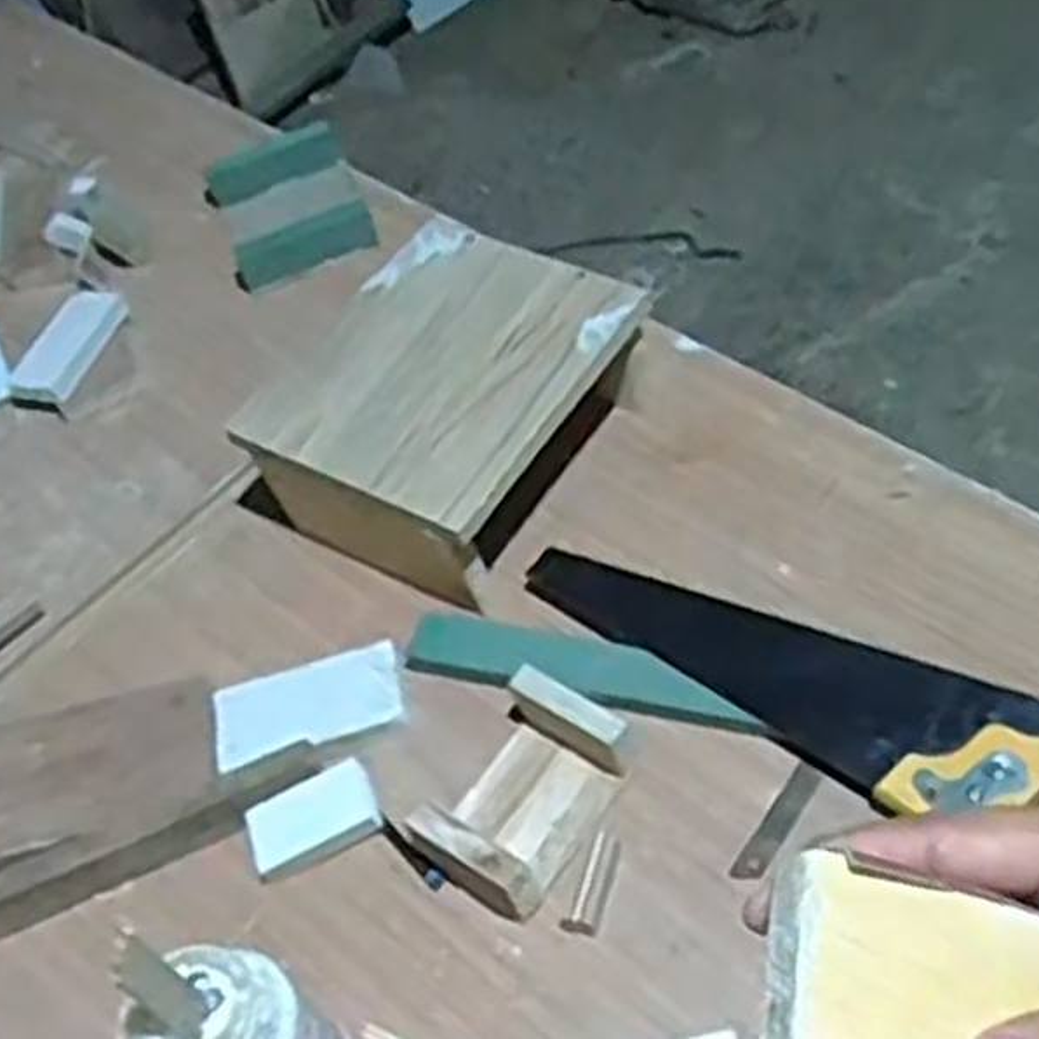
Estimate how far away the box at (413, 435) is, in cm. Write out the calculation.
Edge pixels: (510, 244), (332, 546)
Real span ≈ 24.3 cm
Span in the image = √((510 − 332)² + (546 − 244)²) = 351 px
Focal length ≈ 1340 px
Distance = focal length × real span / span in the image = 1340 × 24.3 / 351 = 92.8 cm
